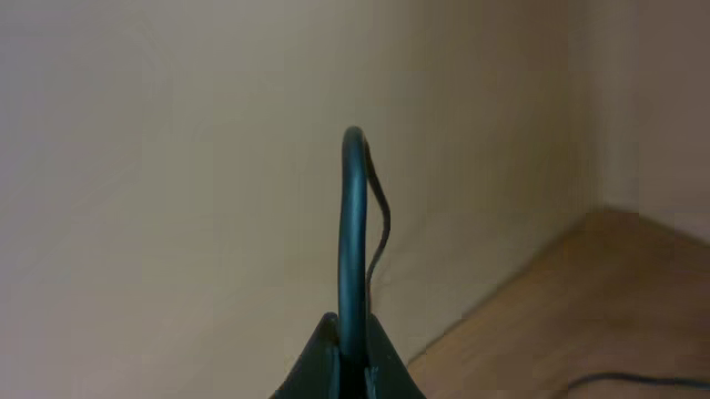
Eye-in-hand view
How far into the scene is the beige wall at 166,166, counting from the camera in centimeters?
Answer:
27.6 cm
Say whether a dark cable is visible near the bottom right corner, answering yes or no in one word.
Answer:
Yes
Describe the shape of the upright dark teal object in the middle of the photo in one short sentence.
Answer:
It is long and narrow with a rounded top.
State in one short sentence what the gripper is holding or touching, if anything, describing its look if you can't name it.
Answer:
It seems to be holding a slim, dark teal object with a thin dark cord beside it.
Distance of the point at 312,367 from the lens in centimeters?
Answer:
6.4 cm
